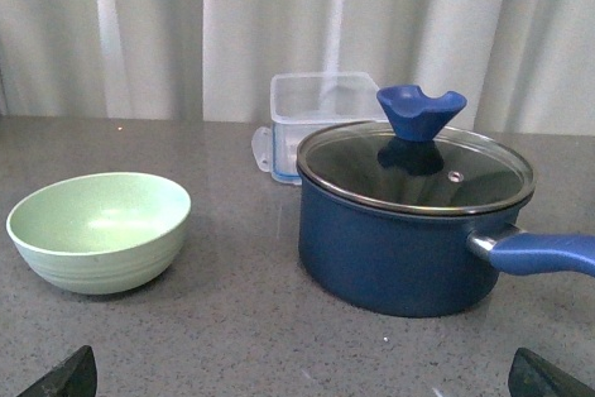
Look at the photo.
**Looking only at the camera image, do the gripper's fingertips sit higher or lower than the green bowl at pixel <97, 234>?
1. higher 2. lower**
2

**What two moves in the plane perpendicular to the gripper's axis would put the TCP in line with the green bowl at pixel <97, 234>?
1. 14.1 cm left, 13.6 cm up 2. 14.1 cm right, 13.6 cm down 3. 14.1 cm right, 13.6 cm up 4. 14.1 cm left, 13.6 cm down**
4

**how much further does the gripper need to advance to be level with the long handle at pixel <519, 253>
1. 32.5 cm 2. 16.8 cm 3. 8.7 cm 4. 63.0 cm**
2

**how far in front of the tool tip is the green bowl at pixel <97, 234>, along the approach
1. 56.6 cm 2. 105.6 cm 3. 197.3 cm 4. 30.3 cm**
4

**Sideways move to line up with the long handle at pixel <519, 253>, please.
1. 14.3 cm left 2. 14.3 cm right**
2

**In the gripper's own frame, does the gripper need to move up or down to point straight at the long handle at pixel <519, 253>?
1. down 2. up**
1

